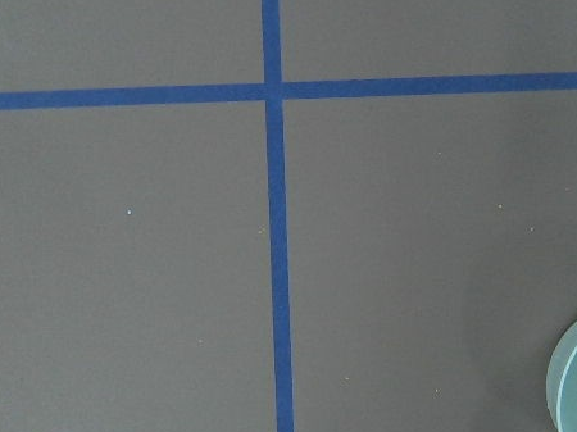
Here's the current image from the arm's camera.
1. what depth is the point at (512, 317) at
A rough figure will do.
35 centimeters
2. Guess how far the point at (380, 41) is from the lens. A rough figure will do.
35 centimeters
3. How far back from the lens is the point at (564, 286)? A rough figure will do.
35 centimeters
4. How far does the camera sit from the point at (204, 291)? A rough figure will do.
36 centimeters
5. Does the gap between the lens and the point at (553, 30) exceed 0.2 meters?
Yes
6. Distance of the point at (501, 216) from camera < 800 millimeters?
Yes
